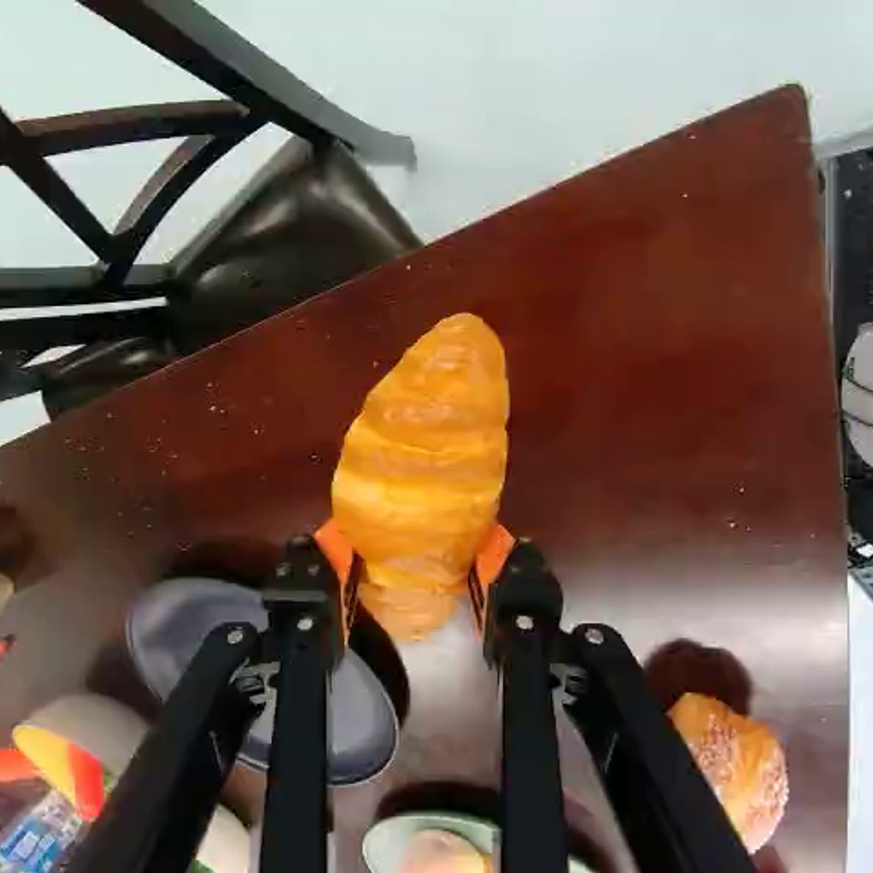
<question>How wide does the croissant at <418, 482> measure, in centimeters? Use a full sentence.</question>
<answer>The true width of the croissant at <418, 482> is 5.4 centimeters.</answer>
